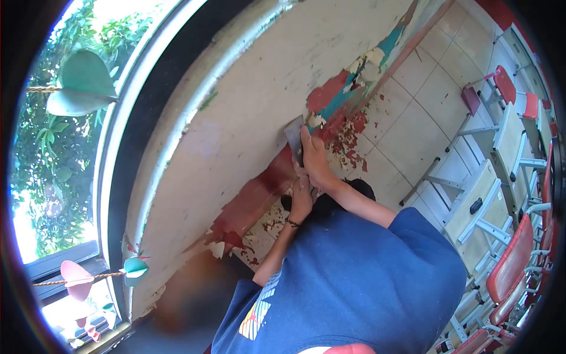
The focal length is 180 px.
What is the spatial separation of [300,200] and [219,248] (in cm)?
43.5

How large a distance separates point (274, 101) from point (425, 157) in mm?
1566

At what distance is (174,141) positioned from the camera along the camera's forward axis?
13.3 centimetres

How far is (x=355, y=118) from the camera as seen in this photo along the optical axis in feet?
4.365

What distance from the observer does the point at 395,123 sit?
4.247 feet

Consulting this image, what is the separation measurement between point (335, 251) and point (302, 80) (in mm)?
262

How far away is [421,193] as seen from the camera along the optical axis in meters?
1.226

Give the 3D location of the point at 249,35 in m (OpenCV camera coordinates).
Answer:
(-0.031, -0.112, 0.108)

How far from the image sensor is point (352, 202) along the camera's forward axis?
373 mm

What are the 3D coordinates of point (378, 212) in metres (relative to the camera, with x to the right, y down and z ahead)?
(0.203, 0.080, 0.368)

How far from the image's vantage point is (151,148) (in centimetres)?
14.0

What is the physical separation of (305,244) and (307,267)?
3.11 inches

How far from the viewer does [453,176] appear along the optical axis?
3.538 feet

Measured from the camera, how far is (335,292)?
188 mm

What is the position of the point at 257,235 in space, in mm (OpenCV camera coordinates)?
(-308, 563, 1680)

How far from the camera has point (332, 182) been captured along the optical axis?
0.364 m
